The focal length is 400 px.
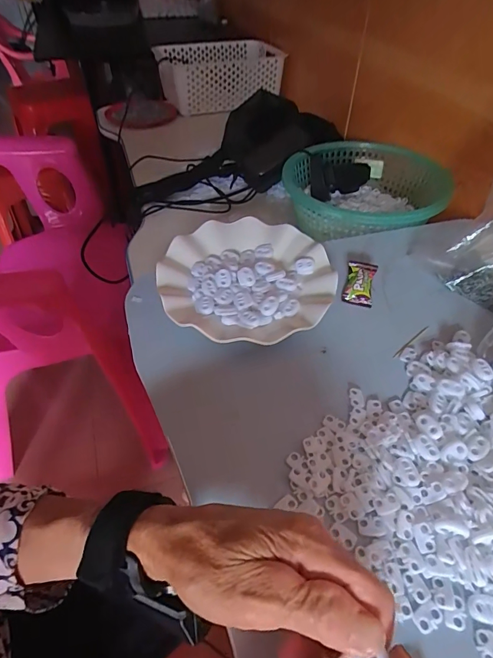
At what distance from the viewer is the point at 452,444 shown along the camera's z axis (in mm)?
306

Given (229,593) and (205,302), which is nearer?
(229,593)

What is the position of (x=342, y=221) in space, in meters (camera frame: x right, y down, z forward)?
(0.129, -0.144, 0.532)

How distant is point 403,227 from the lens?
0.516 m

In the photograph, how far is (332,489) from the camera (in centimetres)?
29.2

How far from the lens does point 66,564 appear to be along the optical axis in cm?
23.6

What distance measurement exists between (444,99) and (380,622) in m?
0.806

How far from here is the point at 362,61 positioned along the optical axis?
71.9cm

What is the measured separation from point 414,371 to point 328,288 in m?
0.115

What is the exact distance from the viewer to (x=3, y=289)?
2.036 ft

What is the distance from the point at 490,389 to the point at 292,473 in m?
0.190

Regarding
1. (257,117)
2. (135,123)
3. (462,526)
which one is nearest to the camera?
(462,526)

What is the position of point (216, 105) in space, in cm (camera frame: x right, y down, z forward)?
(-7.6, -56.9, 101.2)

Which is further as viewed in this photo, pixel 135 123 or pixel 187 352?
pixel 135 123

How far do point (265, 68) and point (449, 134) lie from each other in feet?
1.441

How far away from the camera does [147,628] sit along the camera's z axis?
417 millimetres

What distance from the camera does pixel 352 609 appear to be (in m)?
0.175

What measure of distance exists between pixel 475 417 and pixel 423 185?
41.9 cm

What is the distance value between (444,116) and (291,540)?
80.2 centimetres

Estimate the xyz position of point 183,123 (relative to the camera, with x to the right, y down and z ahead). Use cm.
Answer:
(-15.8, -51.9, 100.2)

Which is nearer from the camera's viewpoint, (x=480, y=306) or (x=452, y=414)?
(x=452, y=414)

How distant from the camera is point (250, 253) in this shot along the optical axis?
1.498ft

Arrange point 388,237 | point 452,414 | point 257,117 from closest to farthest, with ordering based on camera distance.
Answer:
point 452,414 < point 388,237 < point 257,117
